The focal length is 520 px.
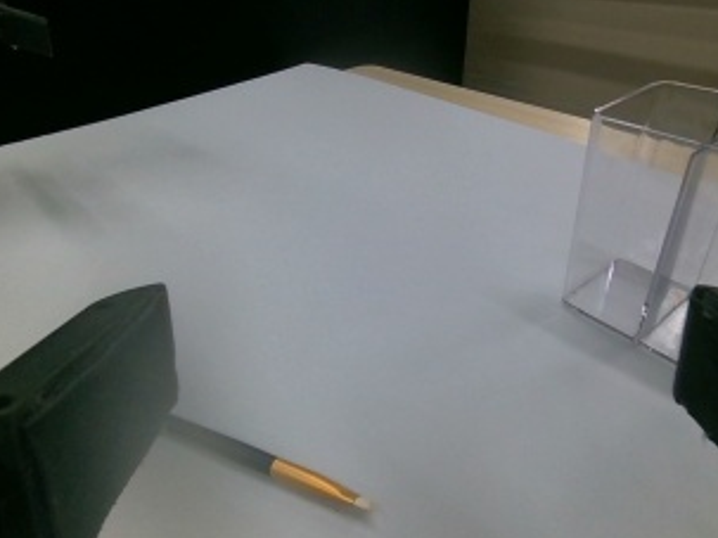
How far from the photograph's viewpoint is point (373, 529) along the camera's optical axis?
178 millimetres

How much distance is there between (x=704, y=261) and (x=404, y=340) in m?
0.131

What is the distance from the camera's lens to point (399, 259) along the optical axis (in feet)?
1.004

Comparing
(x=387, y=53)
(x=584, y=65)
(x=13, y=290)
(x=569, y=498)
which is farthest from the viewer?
(x=584, y=65)

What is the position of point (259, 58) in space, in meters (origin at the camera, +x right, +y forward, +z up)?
(-0.185, 0.962, 0.394)

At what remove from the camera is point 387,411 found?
218mm

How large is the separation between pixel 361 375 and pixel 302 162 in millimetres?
243

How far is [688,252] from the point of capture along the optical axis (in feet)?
0.643

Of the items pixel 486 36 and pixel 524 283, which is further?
pixel 486 36

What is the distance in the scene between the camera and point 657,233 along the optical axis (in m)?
0.204

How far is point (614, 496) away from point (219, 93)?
0.579m

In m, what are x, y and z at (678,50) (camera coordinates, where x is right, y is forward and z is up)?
(0.805, 1.257, 0.549)

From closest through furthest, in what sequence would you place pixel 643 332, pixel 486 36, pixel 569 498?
pixel 569 498
pixel 643 332
pixel 486 36

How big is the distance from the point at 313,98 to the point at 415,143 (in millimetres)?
173

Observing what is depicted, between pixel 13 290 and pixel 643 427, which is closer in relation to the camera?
pixel 643 427

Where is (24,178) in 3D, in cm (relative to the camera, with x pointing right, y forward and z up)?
(-28.7, 44.9, 7.8)

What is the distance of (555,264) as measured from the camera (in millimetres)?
290

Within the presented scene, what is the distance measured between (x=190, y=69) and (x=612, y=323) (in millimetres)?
849

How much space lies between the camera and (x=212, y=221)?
362 millimetres

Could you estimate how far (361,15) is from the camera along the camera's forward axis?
1.082 metres

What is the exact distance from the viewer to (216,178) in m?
0.418

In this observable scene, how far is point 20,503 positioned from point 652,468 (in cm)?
20.1

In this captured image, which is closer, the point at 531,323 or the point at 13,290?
the point at 531,323
